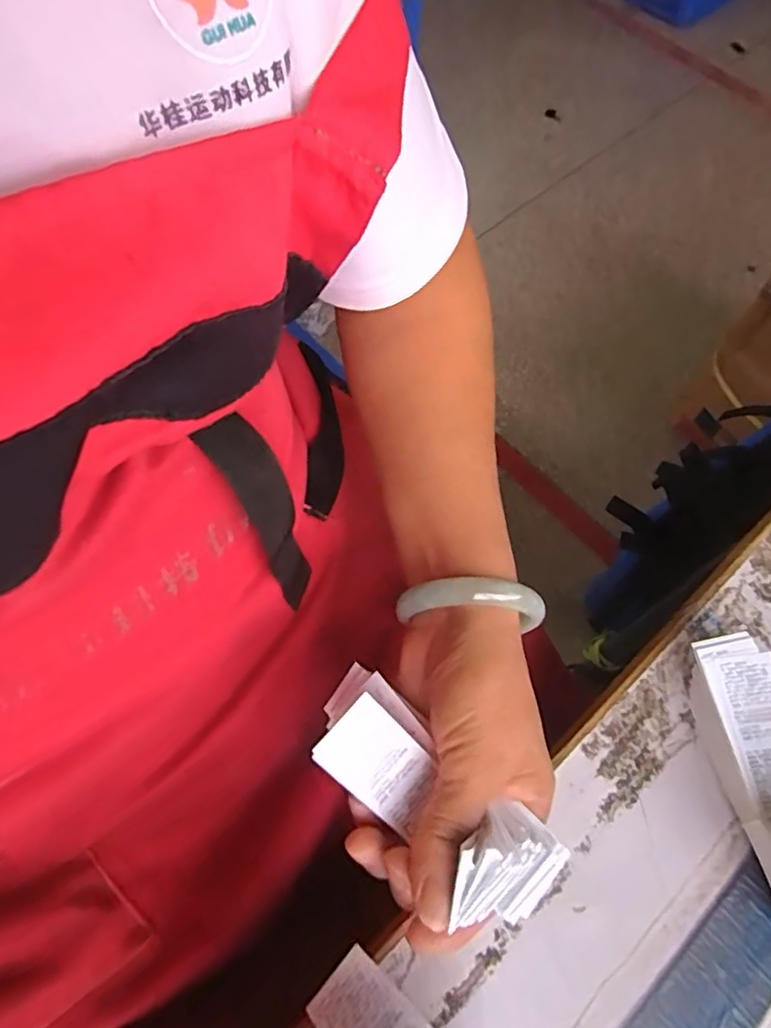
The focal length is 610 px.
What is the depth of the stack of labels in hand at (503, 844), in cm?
24.5
